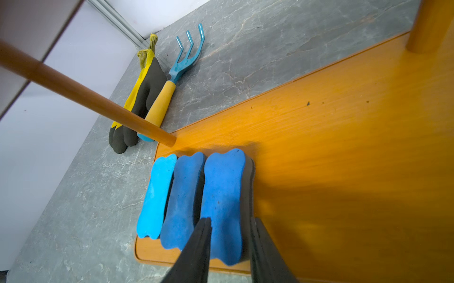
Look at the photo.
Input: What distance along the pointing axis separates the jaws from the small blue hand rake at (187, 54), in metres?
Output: 0.280
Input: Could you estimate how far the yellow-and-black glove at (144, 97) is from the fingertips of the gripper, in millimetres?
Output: 265
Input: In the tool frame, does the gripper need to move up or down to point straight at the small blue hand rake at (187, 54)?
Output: up
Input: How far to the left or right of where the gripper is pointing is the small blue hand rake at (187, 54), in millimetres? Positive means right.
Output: -82
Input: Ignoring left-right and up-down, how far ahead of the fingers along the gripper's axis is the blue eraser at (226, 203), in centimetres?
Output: 1.2
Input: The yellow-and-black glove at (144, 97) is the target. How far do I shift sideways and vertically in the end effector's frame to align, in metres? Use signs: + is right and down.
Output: [-0.150, -0.021]
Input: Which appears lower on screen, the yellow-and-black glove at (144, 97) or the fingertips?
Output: the fingertips
